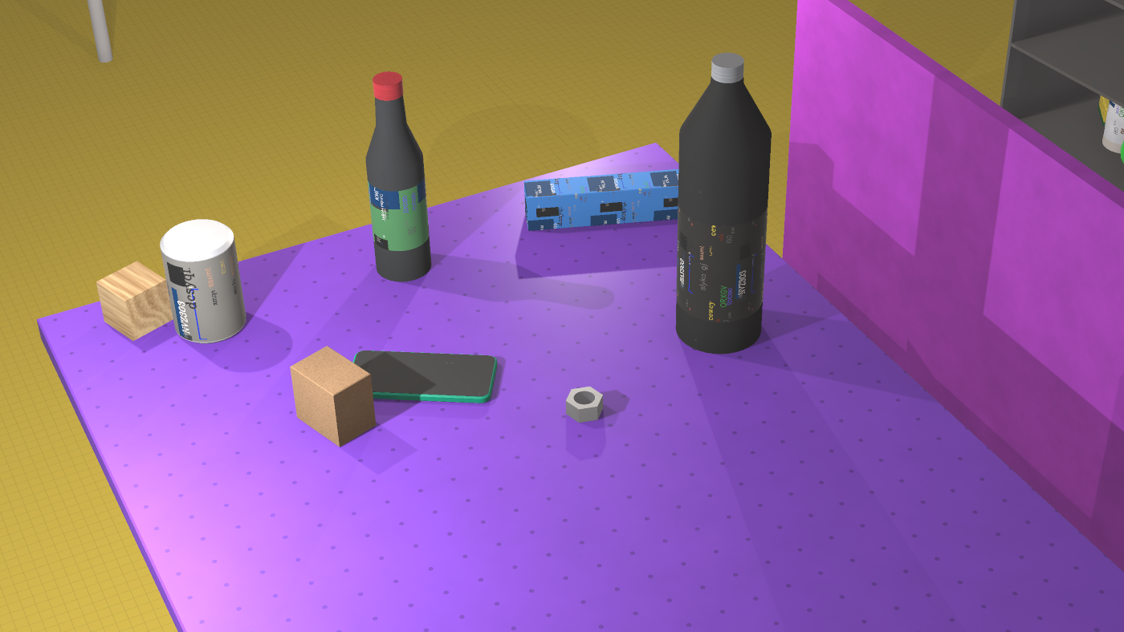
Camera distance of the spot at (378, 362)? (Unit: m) 1.85 m
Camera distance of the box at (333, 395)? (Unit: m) 1.72 m
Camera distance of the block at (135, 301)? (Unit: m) 1.88 m
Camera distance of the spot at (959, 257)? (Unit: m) 2.04 m
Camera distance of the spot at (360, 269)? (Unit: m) 1.99 m
